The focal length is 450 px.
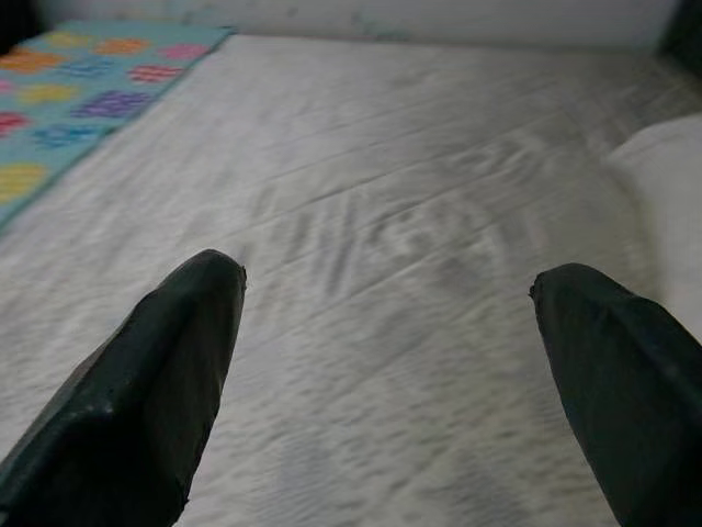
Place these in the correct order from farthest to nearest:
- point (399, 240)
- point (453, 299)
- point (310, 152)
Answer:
point (310, 152), point (399, 240), point (453, 299)

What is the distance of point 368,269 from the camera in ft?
1.846

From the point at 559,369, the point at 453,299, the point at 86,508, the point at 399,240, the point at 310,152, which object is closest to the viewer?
the point at 86,508

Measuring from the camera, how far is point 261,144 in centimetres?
80.1

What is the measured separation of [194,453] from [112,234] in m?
0.608

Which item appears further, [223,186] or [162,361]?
[223,186]

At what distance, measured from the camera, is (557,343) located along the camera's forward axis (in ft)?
0.305

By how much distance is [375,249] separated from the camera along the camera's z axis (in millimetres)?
593

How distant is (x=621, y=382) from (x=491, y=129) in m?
0.893

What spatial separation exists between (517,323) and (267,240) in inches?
12.99

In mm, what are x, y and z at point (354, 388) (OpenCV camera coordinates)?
(3, 125, 435)

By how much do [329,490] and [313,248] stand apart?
306 millimetres

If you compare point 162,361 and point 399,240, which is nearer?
point 162,361

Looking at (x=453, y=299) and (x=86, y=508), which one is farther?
(x=453, y=299)

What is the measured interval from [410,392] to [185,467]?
1.255 feet

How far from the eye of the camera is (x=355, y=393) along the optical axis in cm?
43.1

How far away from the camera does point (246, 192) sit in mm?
682

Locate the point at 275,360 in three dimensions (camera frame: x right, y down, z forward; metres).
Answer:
(-0.078, 0.102, 0.456)

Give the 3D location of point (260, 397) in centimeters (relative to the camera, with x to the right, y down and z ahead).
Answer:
(-8.7, 13.1, 42.4)

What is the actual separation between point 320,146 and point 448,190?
24.7cm

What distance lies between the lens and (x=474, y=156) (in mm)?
799

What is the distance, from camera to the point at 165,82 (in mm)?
1007

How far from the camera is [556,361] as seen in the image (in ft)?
0.309
